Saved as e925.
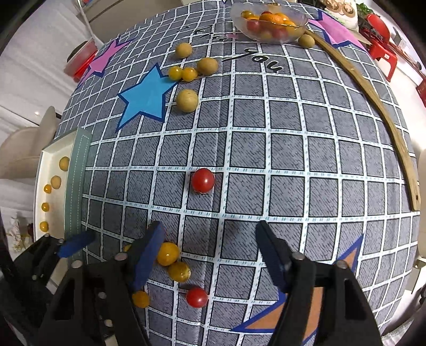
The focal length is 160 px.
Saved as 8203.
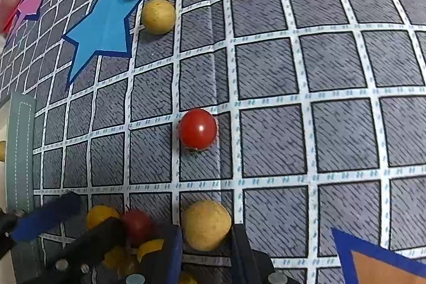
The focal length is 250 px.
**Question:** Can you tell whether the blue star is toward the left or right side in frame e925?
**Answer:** left

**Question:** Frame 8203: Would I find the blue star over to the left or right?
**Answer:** left

